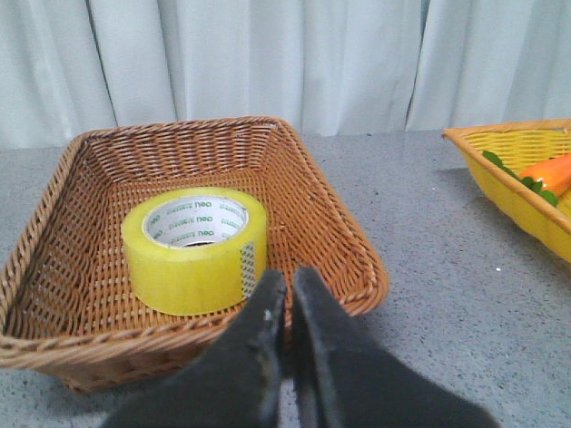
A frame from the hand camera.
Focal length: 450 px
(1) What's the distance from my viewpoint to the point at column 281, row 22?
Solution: approximately 0.59 m
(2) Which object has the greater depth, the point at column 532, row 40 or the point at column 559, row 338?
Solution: the point at column 532, row 40
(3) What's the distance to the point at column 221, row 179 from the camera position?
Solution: approximately 0.52 m
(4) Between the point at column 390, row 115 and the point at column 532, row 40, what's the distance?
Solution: approximately 0.23 m
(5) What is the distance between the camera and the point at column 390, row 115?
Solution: approximately 0.67 m
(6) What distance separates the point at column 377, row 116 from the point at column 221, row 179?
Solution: approximately 0.28 m
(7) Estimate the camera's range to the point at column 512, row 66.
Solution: approximately 0.67 m
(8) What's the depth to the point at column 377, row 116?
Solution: approximately 0.67 m
